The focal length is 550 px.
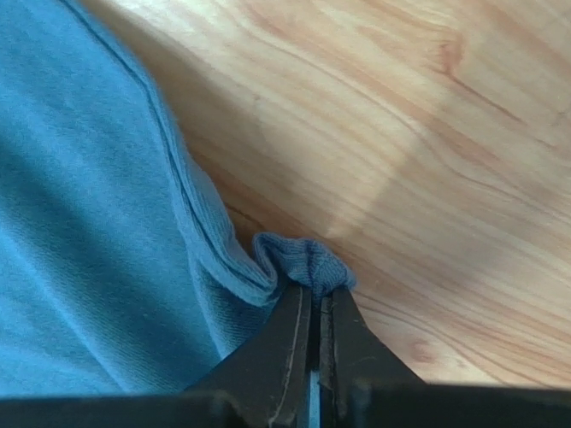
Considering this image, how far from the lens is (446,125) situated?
12.4cm

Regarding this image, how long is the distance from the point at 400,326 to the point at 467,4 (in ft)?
0.281

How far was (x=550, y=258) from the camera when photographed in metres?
0.136

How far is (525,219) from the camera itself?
13.2 centimetres

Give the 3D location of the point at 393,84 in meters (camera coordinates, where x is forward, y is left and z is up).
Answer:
(0.122, -0.024, 0.029)

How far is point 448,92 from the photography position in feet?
0.397

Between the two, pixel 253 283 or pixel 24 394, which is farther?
pixel 24 394

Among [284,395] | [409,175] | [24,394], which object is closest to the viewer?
[284,395]

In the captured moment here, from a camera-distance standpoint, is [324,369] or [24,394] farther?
[24,394]

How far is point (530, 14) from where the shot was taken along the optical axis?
111 millimetres

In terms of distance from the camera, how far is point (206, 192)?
0.449 ft

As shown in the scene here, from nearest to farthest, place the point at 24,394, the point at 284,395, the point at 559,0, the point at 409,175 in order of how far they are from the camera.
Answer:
the point at 284,395 < the point at 559,0 < the point at 409,175 < the point at 24,394

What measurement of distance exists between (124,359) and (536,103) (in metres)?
0.130

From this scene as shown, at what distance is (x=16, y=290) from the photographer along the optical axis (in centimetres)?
16.5

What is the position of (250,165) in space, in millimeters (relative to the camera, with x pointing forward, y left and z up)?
(136, 8, 12)

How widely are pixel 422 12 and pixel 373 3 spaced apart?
10 millimetres

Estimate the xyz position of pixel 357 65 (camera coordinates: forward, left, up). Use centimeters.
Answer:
(12.1, -1.6, 3.3)

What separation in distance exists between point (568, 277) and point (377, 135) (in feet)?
0.207

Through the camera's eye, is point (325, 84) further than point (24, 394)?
No

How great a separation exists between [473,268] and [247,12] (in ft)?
0.275

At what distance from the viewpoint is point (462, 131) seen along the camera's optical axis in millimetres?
125

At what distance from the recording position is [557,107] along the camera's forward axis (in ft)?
0.389
